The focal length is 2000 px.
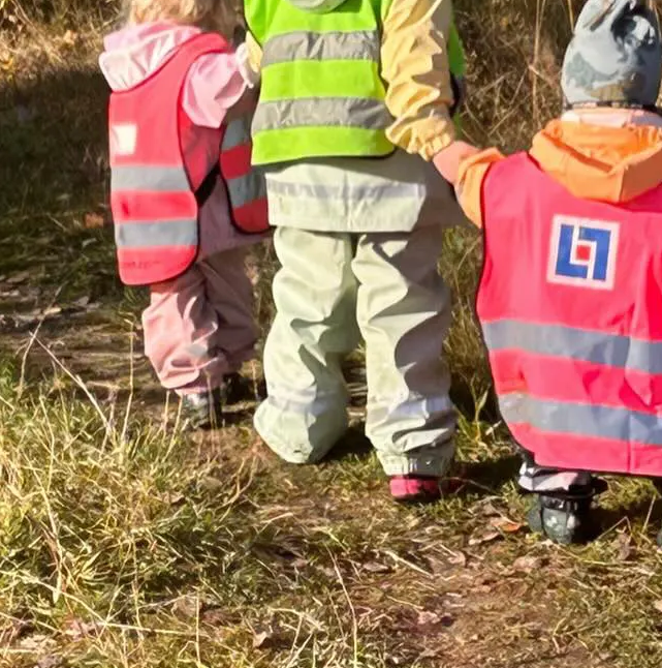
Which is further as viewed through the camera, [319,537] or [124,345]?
[124,345]

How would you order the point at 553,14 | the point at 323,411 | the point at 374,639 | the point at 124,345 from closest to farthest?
the point at 374,639 < the point at 323,411 < the point at 124,345 < the point at 553,14

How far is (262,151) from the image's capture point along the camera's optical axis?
4885mm

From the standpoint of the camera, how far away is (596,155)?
4.35 m

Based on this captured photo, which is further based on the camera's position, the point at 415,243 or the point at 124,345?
the point at 124,345

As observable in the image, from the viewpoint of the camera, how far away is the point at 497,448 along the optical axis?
533 cm

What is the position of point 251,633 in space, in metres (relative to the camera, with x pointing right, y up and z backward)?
(-0.17, -0.63, -4.28)

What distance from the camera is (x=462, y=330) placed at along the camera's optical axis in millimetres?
5601

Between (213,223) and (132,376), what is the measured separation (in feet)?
1.66

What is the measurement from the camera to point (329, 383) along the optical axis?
5194mm

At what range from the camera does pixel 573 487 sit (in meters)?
4.72

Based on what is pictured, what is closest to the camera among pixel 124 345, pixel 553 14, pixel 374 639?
pixel 374 639

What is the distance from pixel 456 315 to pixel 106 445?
4.02 ft

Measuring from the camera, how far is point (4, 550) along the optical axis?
14.5 ft

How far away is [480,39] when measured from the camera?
7805 millimetres

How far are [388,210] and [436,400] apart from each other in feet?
1.68

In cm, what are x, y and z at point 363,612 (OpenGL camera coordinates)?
(7, -62, -453)

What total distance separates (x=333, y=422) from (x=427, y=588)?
69 cm

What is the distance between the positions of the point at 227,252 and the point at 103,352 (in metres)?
0.77

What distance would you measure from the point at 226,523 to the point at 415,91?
3.63 feet

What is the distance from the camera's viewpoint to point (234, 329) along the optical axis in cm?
561

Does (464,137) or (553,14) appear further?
(553,14)

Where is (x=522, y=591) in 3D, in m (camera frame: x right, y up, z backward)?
(0.43, -0.58, -4.63)
